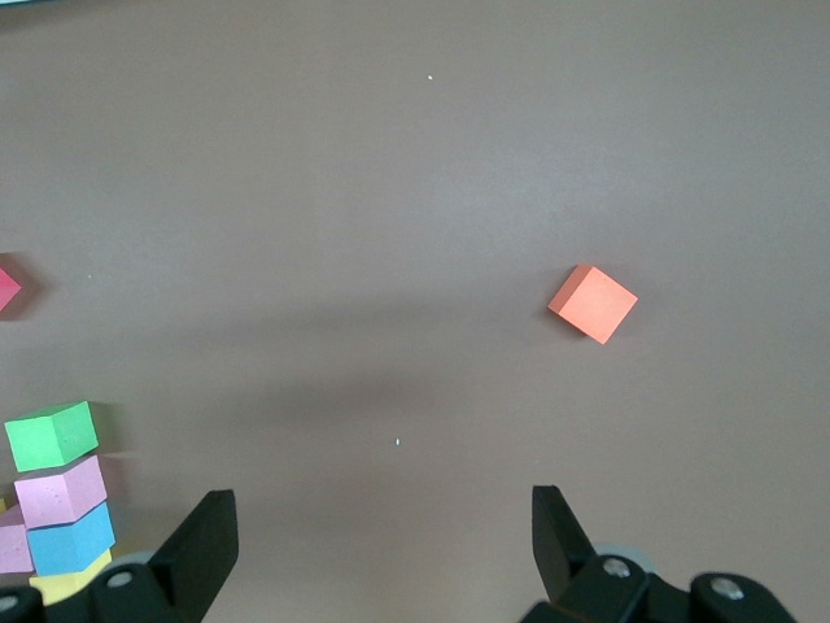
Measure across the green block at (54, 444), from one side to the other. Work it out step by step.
Actual size ≈ 7.1 cm
Edge pixels: (45, 409), (60, 467)
Apparent size = √((60 - 45)² + (467 - 409)²) = 60 px
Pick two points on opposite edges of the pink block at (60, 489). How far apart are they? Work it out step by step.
Actual size ≈ 6.6 cm
Edge pixels: (55, 469), (70, 522)
Apparent size = √((70 - 55)² + (522 - 469)²) = 55 px
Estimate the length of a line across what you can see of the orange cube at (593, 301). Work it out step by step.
Actual size ≈ 6.1 cm
Edge pixels: (575, 326), (610, 278)
Apparent size = √((610 - 575)² + (326 - 278)²) = 59 px
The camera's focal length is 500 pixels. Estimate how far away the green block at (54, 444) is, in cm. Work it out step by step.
Distance = focal length × actual size / apparent size = 500 × 7.1 / 60 = 59.2 cm
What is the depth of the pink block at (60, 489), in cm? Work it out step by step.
Distance = focal length × actual size / apparent size = 500 × 6.6 / 55 = 60.0 cm
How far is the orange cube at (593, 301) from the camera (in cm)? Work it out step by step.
Distance = focal length × actual size / apparent size = 500 × 6.1 / 59 = 51.7 cm
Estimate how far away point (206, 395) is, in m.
0.627
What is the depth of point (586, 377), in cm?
59.9
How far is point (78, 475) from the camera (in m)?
0.609
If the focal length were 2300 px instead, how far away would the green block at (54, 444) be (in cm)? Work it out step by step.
Distance = focal length × actual size / apparent size = 2300 × 7.1 / 60 = 272.2 cm
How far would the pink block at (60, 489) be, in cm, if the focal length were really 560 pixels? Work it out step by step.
Distance = focal length × actual size / apparent size = 560 × 6.6 / 55 = 67.2 cm
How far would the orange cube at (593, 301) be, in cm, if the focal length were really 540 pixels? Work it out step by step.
Distance = focal length × actual size / apparent size = 540 × 6.1 / 59 = 55.8 cm
